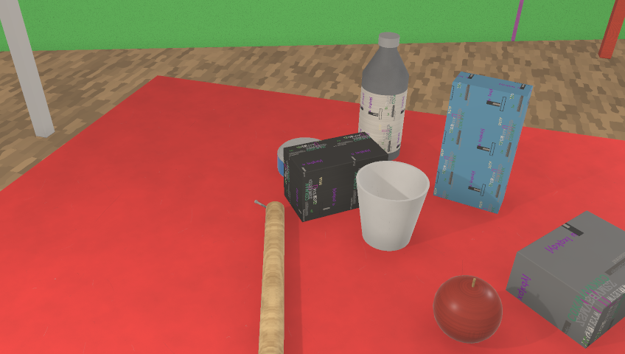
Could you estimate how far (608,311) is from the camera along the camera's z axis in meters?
0.536

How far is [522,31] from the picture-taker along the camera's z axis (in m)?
3.854

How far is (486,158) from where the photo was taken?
2.323ft

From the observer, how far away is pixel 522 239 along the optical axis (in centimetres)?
69.7

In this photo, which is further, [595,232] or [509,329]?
[595,232]

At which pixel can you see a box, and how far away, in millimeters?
[480,139], 699 millimeters

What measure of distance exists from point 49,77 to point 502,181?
10.387 feet

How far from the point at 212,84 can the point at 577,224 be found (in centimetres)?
72.9

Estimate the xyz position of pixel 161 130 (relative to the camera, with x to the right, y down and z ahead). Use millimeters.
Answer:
(-260, -81, 925)

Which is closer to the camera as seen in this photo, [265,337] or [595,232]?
[265,337]

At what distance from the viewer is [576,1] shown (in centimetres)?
377.3

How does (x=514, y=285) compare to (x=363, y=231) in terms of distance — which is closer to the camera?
(x=514, y=285)

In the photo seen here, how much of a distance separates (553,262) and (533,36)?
3740mm

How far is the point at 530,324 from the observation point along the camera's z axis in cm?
57.9

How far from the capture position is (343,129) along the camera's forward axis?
93.8 centimetres

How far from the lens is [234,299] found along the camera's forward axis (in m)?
0.603

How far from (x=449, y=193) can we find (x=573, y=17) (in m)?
3.683

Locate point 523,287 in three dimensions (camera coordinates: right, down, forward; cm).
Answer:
(23.4, 12.3, 59.6)
